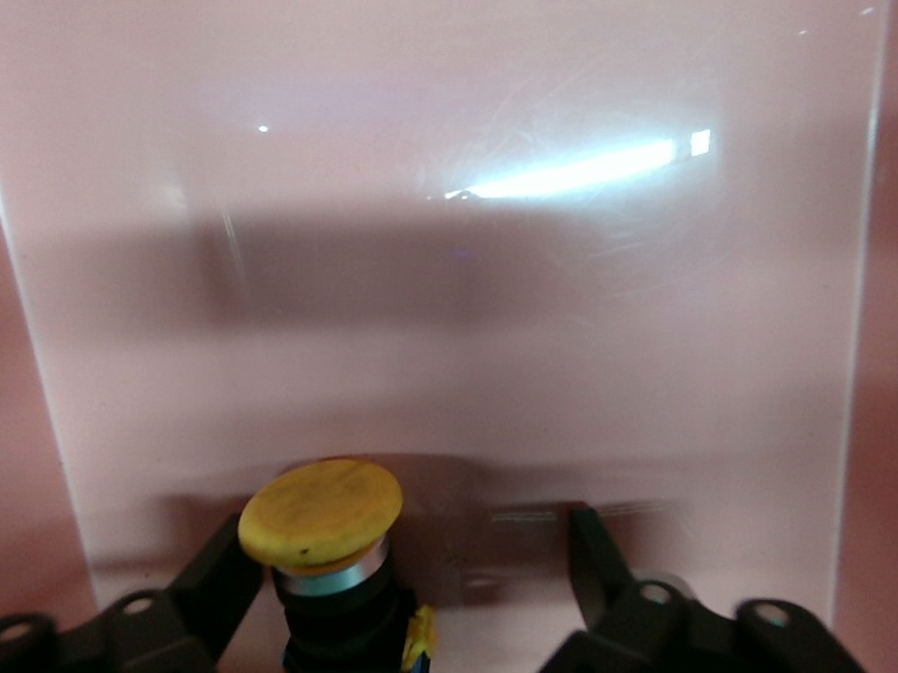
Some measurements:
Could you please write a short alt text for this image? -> A gripper with black fingers and a yellow round-topped part above a shiny, pinkish surface.
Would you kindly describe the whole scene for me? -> The view looks onto a glossy, pale pink panel with a redder area visible along its left and right sides. A bright light reflects near the top right, and there are some scratches and soft dark reflections on the surface. At the bottom are two black gripper fingers and a dark cylindrical part with a silver band and a round yellow top.
fingertips to the point at (320, 516) under 3 inches? Write 1 for yes and 0 for no. -> 1
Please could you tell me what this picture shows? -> It shows a close view of a shiny, pinkish surface reflecting a bright light, with black gripper fingers and a yellow-topped dark cylinder at the bottom.
